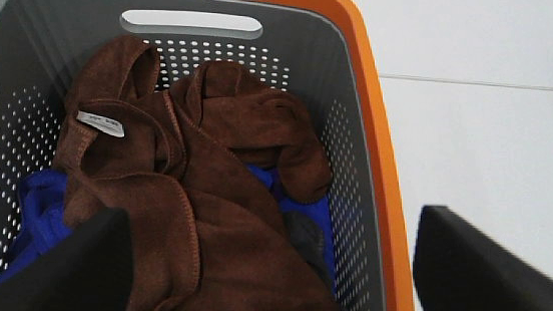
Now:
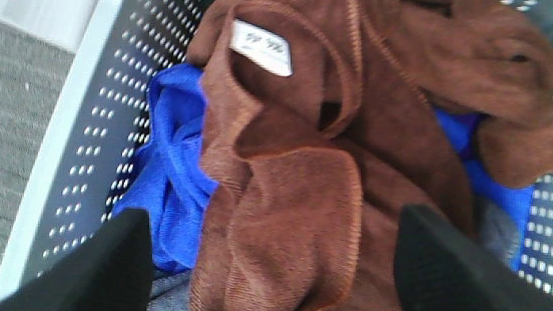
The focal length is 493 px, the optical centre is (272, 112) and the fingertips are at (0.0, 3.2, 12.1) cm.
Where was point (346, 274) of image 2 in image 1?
[191, 272]
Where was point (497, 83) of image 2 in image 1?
[265, 121]
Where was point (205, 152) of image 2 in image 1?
[67, 207]
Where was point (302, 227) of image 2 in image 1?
[148, 239]
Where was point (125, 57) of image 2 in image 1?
out of view
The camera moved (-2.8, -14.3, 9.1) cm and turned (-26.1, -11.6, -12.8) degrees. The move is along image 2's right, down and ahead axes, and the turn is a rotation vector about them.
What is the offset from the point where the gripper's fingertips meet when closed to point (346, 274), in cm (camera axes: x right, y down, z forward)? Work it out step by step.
Same point in image 1: (191, 272)
Lens distortion: small
Without the rotation = (191, 272) rotated by (26.1, 11.6, 12.8) degrees = (286, 32)
Shift in y = 32 - 274 = -242 px
Pixels from centre = 32 - 112 = -80 px
Depth = (focal length × move down - pixels from centre × move ahead) / shift = (493 × (-14.3) - (-80) × 9.1) / (-242) = (-7049.9 - (-728)) / (-242) = -6321.9 / (-242) = 26.1 cm
Right of the camera = (x - centre x) × depth / focal length = (346 - 272) × 26.1 / 493 = 3.9 cm
Down from the camera = (y - centre y) × depth / focal length = (274 - 112) × 26.1 / 493 = 8.6 cm
From the fingertips = (right, down, depth) - fingertips = (3.9, 8.6, 26.1) - (0.0, 3.2, 12.1) = (3.9, 5.4, 14.0) cm
Between the fingers? no
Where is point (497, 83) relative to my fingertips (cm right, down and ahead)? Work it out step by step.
Same point in image 1: (265, 121)
Lens distortion: small
Without the rotation = (265, 121) rotated by (26.1, 11.6, 12.8) degrees = (397, -109)
Shift in y = -109 - 83 = -192 px
Pixels from centre = -109 - 112 = -221 px
Depth = (focal length × move down - pixels from centre × move ahead) / shift = (493 × (-14.3) - (-221) × 9.1) / (-192) = (-7049.9 - (-2011.1)) / (-192) = -5038.8 / (-192) = 26.2 cm
Right of the camera ≈ 11.8 cm
Down from the camera ≈ -1.5 cm
From the fingertips = (right, down, depth) - fingertips = (11.8, -1.5, 26.2) - (0.0, 3.2, 12.1) = (11.8, -4.7, 14.1) cm
Between the fingers? no
